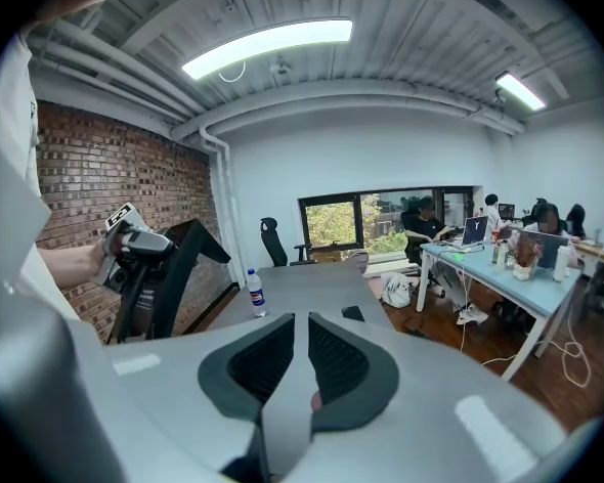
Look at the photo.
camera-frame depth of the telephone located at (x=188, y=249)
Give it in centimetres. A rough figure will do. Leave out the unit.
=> 20
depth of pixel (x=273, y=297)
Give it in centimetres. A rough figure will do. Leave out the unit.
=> 88
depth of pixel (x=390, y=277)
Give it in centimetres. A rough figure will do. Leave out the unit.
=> 168
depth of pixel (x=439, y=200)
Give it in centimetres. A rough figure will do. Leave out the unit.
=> 224
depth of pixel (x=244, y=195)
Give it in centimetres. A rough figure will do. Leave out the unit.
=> 233
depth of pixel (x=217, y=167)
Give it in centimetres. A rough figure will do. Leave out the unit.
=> 207
